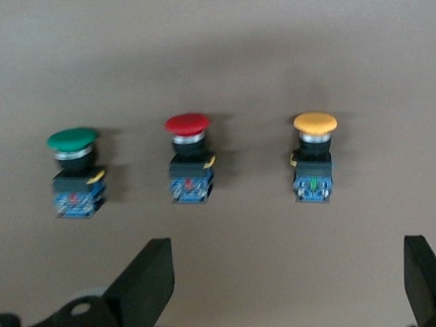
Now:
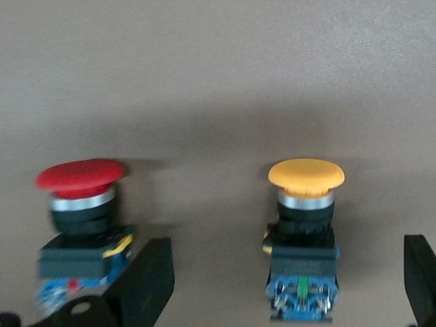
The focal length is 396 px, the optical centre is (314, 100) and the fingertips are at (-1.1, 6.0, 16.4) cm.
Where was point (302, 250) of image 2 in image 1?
[313, 163]
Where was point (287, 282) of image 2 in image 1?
[305, 181]
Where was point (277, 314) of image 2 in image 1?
[299, 198]
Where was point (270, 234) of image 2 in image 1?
[295, 155]
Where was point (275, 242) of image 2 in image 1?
[298, 159]
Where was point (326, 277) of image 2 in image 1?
[326, 178]
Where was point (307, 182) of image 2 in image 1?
[316, 128]
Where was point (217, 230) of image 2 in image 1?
[263, 153]
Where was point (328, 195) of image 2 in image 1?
[328, 133]
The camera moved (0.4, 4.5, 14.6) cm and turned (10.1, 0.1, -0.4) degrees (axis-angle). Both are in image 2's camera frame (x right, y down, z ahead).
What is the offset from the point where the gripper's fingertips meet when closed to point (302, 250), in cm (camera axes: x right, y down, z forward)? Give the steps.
Match in image 1: (313, 163)
Lens distortion: small, but the point shifts too little to triangulate reliably
Depth ≈ 19.9 cm
Right of the camera = (x − centre x) × depth / focal length = (302 − 314) × 19.9 / 396 = -0.6 cm
Down from the camera = (y − centre y) × depth / focal length = (250 − 100) × 19.9 / 396 = 7.5 cm
From the fingertips = (right, down, depth) − fingertips = (-0.6, 7.5, 19.9) − (-1.1, 6.0, 16.4) = (0.5, 1.5, 3.5) cm
If I closed now, would that point be between the fingertips? no
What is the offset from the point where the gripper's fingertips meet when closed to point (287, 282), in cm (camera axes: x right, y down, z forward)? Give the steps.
Match in image 1: (305, 181)
Lens distortion: small
With the camera's turn undone = (305, 181) rotated by (-10.1, -0.1, 0.4) degrees = (303, 257)
Shift in y = 257 − 282 = -25 px
Pixels from centre = 257 − 100 = 157 px
Depth = (focal length × move down − pixels from centre × move ahead) / shift = (396 × 4.5 − 157 × 14.6) / (-25) = (1782 − 2292.2) / (-25) = -510.2 / (-25) = 20.4 cm
Right of the camera = (x − centre x) × depth / focal length = (287 − 314) × 20.4 / 396 = -1.4 cm
Down from the camera = (y − centre y) × depth / focal length = (282 − 100) × 20.4 / 396 = 9.4 cm
From the fingertips = (right, down, depth) − fingertips = (-1.4, 9.4, 20.4) − (-1.1, 6.0, 16.4) = (-0.3, 3.4, 4.0) cm
If I closed now, would that point be between the fingertips? no
